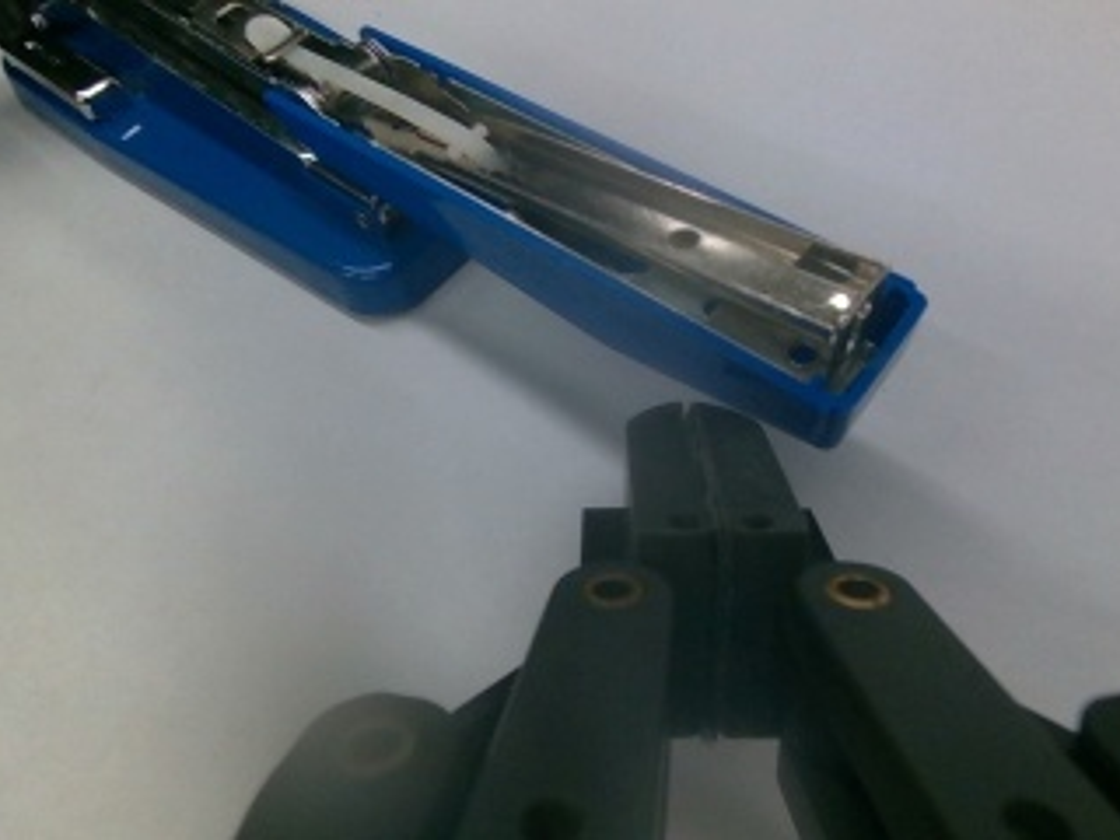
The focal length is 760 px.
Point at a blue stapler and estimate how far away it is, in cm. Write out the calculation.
Pixel: (355, 155)
Edges: (401, 310), (503, 88)
Span in the image = sqrt((503 - 401)^2 + (310 - 88)^2) = 244 px
Physical span: about 4.5 cm
Depth = focal length * physical span / span in the image = 760 * 4.5 / 244 = 14.0 cm
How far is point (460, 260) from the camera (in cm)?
15.0
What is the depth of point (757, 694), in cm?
7.7
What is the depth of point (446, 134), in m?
0.124
